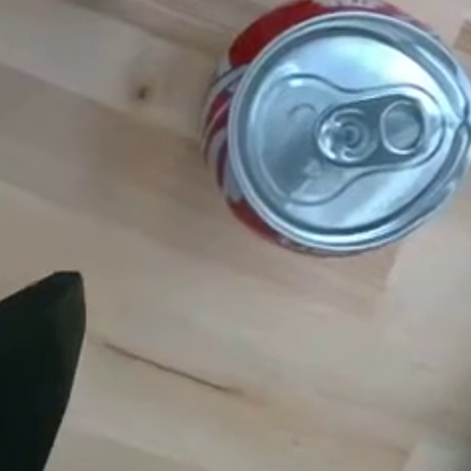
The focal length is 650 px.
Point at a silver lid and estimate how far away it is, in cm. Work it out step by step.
Pixel: (353, 111)
Edges: (251, 204), (449, 54)
Size in pixels = sqrt((449 - 251)^2 + (204 - 54)^2) = 248 px
Actual size ≈ 5.5 cm
Depth = focal length * actual size / size in pixels = 650 * 5.5 / 248 = 14.4 cm
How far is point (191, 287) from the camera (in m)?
0.275
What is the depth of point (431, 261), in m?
0.283
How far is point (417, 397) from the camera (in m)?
0.294
